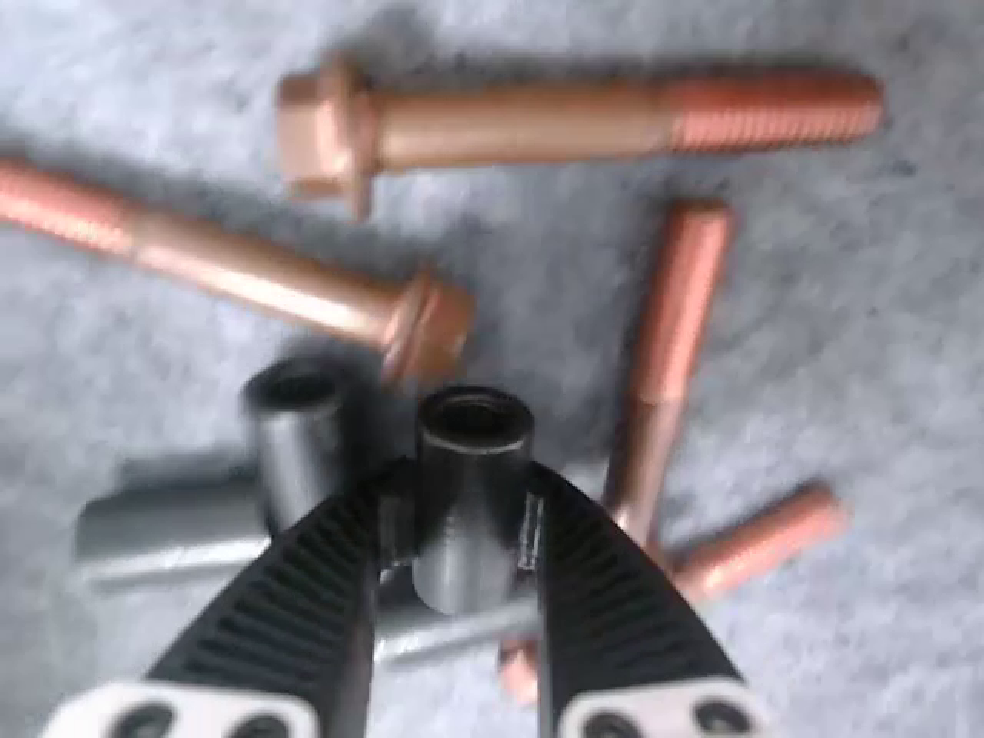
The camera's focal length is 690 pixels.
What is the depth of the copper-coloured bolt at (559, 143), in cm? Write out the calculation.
True size ≈ 6.1 cm
Edge pixels: (279, 137), (760, 148)
Size in pixels = sqrt((760 - 279)^2 + (148 - 137)^2) = 481 px
Distance from the camera = focal length * true size / size in pixels = 690 * 6.1 / 481 = 8.8 cm
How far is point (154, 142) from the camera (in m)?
0.097
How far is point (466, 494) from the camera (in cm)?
10.1
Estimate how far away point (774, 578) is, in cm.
14.6
